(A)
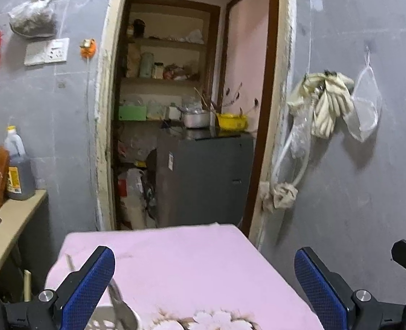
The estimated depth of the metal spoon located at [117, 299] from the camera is eighteen centimetres.
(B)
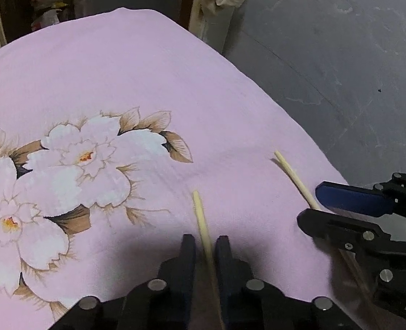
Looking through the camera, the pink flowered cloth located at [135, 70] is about twenty-one centimetres away.
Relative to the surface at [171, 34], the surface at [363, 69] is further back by fifteen centimetres.
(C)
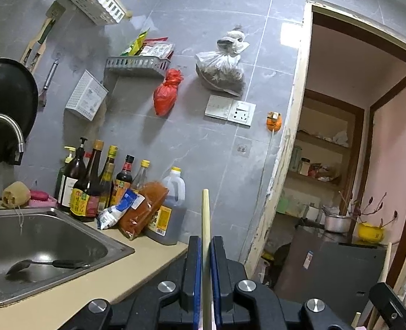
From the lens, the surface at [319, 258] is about ninety-seven centimetres away.
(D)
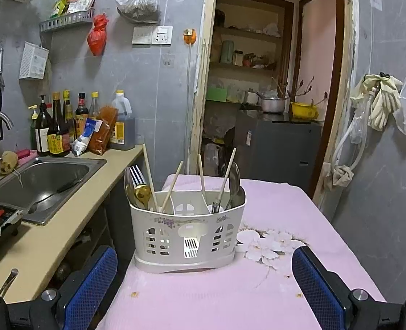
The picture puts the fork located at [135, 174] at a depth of thirty-five centimetres.
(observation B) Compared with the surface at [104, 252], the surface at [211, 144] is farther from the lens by seven centimetres.
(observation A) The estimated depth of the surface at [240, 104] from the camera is one hundred fifty-eight centimetres.
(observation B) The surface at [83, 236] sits eleven centimetres from the camera.
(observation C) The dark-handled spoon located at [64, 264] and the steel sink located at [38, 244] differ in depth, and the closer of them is the dark-handled spoon.
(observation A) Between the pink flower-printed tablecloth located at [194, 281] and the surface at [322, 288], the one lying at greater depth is the pink flower-printed tablecloth located at [194, 281].
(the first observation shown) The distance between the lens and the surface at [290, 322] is thirty centimetres.
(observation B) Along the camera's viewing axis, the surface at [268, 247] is twelve centimetres out.
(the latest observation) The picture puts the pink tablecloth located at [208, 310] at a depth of twenty-eight centimetres.
